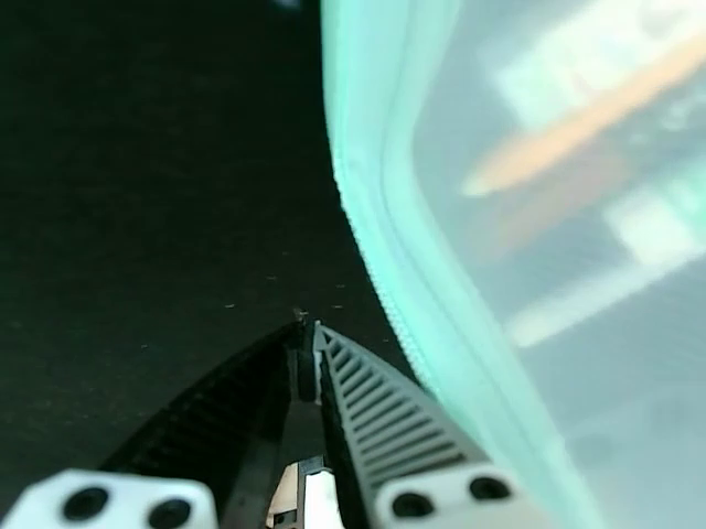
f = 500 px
The surface at (x=569, y=77): more than 0.07 m from the lens or not? Write 1 for yes and 0 for no. 1
Ranking the surface at (x=130, y=342) and the surface at (x=40, y=43) by distance from the camera, which comes out farther? Reply in plain English. The more distant is the surface at (x=130, y=342).
How much farther away does the surface at (x=167, y=301) sit than the surface at (x=211, y=128)? (in m) Reply in plain English. Just about 0.038 m.
I'd like to know which is nearer the camera: the surface at (x=36, y=468) or the surface at (x=88, y=280). Reply in plain English. That would be the surface at (x=88, y=280).
what is distance between the surface at (x=36, y=468) and the surface at (x=569, y=77)
(in m) Reply in plain English. Straight line: 0.251 m.
